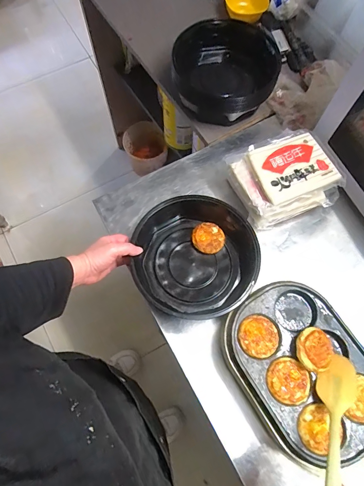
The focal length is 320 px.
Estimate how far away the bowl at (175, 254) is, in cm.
59.1
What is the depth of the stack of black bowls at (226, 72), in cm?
71.5
